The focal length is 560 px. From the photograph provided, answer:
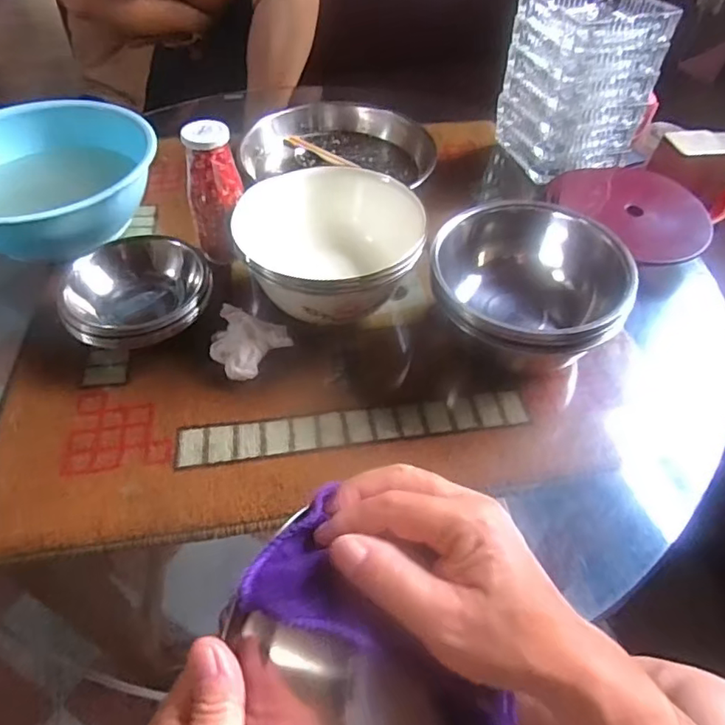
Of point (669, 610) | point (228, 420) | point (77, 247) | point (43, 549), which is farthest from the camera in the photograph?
point (669, 610)

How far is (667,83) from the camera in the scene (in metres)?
1.889

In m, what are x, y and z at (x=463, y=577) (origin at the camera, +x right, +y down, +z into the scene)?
(0.048, 0.102, 0.271)

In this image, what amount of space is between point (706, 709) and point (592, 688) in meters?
0.388

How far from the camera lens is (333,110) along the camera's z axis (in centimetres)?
80.8

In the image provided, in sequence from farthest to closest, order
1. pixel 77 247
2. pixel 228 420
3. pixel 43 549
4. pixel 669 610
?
pixel 669 610 > pixel 77 247 > pixel 228 420 > pixel 43 549

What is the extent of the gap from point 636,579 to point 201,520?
0.356 metres

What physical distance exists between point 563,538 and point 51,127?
74.1 centimetres

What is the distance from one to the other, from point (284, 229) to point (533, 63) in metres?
0.435

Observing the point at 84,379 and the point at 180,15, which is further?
the point at 180,15

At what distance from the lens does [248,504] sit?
1.598 ft

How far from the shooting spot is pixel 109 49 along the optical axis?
1.123m

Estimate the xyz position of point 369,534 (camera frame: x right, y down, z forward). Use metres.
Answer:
(0.004, 0.088, 0.291)

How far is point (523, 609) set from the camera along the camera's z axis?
265mm

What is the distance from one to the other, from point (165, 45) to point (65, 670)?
3.907 ft

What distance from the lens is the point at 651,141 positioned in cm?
109.0

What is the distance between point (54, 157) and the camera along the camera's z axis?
0.695 metres

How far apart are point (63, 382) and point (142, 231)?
252 millimetres

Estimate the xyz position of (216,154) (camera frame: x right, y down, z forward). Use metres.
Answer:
(-0.157, -0.223, 0.582)

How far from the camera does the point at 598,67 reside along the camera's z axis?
0.697 metres

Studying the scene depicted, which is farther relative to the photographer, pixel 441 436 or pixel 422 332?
pixel 422 332

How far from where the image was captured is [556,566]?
0.471 meters

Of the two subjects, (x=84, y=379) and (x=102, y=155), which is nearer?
(x=84, y=379)
